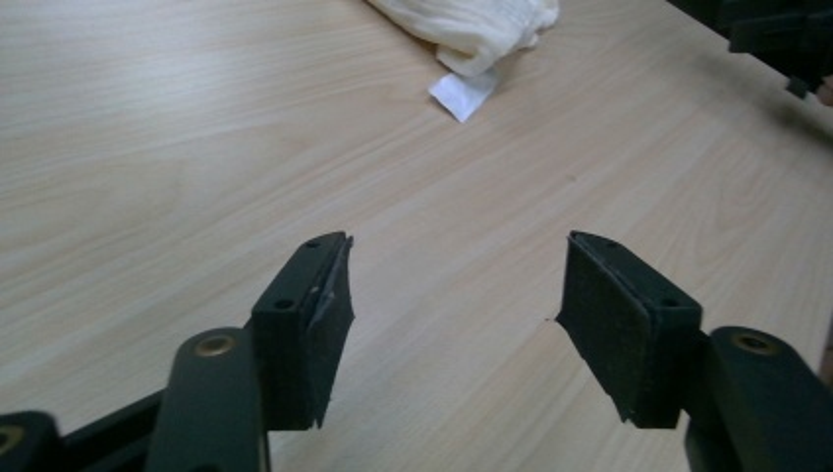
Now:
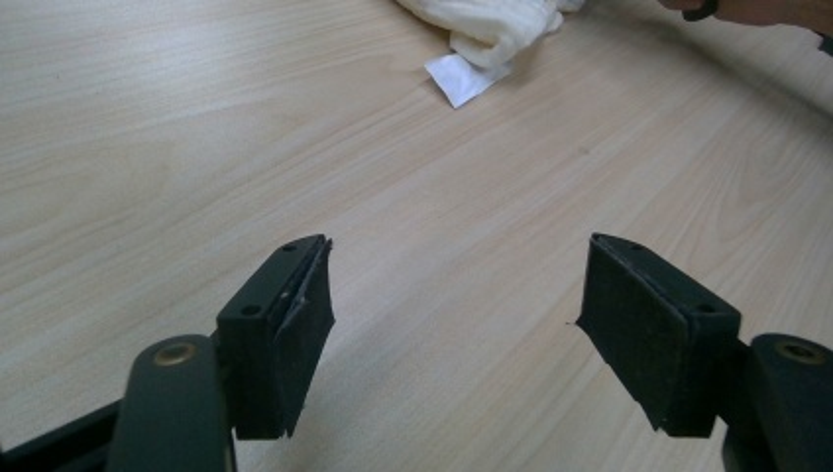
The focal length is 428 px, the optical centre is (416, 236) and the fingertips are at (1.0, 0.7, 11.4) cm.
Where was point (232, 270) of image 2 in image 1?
[242, 282]
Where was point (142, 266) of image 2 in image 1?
[156, 277]
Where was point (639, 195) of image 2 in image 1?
[622, 220]
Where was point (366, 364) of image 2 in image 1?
[367, 375]
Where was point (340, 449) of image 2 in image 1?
[342, 455]
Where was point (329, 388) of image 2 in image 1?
[334, 395]
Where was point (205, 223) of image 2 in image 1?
[216, 237]
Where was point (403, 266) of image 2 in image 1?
[403, 282]
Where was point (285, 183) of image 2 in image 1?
[292, 202]
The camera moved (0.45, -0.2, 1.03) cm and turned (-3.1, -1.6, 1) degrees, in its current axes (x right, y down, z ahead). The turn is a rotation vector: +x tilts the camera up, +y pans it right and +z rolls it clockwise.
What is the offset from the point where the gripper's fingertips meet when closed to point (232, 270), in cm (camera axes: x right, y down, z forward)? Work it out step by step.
Same point in image 1: (242, 282)
Lens distortion: small
With the camera's turn undone = (242, 282) rotated by (3.1, 1.6, -1) degrees = (257, 261)
Shift in x = 257 − 232 = 25 px
Pixels from centre = 257 − 416 = -159 px
Depth = (focal length × move right − pixels from centre × move ahead) ÷ shift = (428 × 0.45 − (-159) × 1.03) ÷ 25 = (192.6 − (-163.77)) ÷ 25 = 356.37 ÷ 25 = 14.3 cm
Right of the camera = (x − centre x) × depth ÷ focal length = (232 − 416) × 14.3 ÷ 428 = -6.1 cm
Down from the camera = (y − centre y) × depth ÷ focal length = (270 − 236) × 14.3 ÷ 428 = 1.1 cm
From the fingertips = (right, down, depth) − fingertips = (-6.1, 1.1, 14.3) − (1.0, 0.7, 11.4) = (-7.1, 0.4, 2.9) cm
Would the fingertips close on that exact spot? no
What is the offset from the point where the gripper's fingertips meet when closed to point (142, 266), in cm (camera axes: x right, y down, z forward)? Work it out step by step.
Same point in image 1: (156, 277)
Lens distortion: small
With the camera's turn undone = (156, 277) rotated by (3.1, 1.6, -1) degrees = (174, 258)
Shift in x = 174 − 142 = 32 px
Pixels from centre = 174 − 416 = -242 px
Depth = (focal length × move right − pixels from centre × move ahead) ÷ shift = (428 × 0.45 − (-242) × 1.03) ÷ 32 = (192.6 − (-249.26)) ÷ 32 = 441.86 ÷ 32 = 13.8 cm
Right of the camera = (x − centre x) × depth ÷ focal length = (142 − 416) × 13.8 ÷ 428 = -8.8 cm
Down from the camera = (y − centre y) × depth ÷ focal length = (266 − 236) × 13.8 ÷ 428 = 1.0 cm
From the fingertips = (right, down, depth) − fingertips = (-8.8, 1.0, 13.8) − (1.0, 0.7, 11.4) = (-9.8, 0.3, 2.4) cm
Would the fingertips close on that exact spot? no
